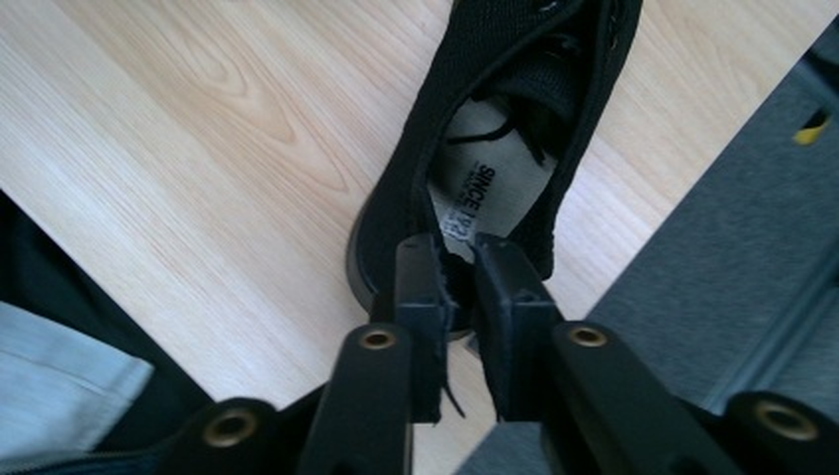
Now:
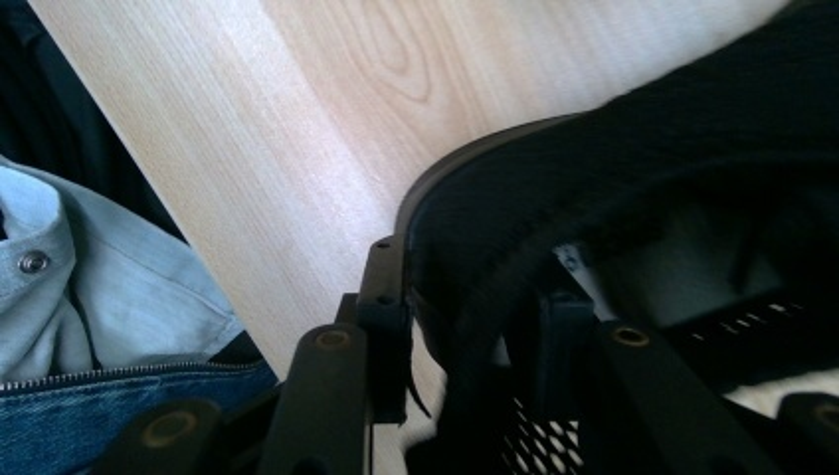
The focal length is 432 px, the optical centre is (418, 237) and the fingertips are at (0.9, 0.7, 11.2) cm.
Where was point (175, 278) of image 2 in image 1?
[46, 361]
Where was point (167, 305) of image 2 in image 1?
[35, 394]
